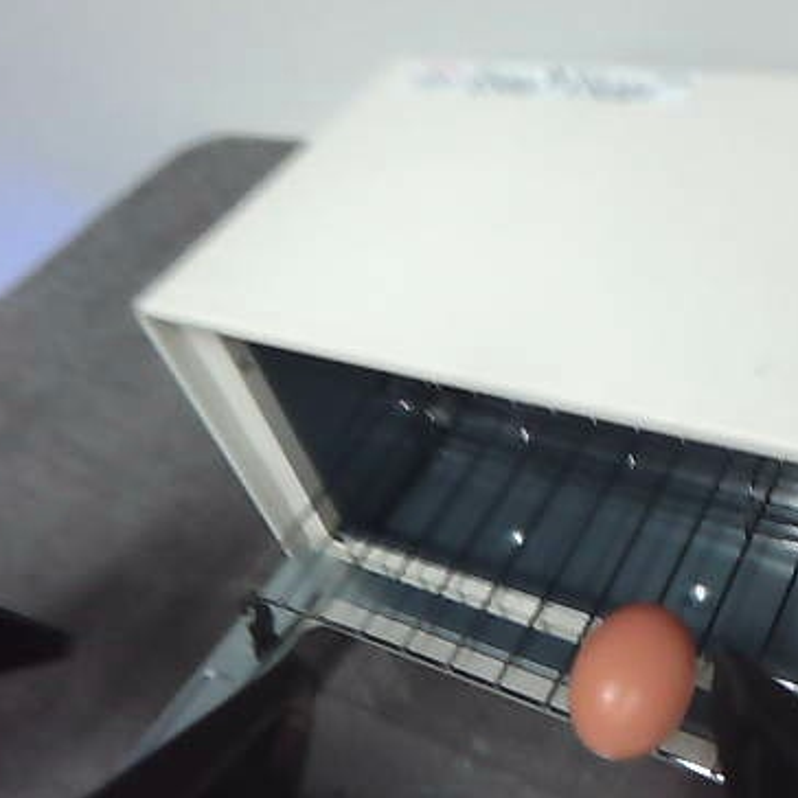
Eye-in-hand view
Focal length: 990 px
[INFO] jaw tip to the oven at 733,255 distance: 25.5 cm
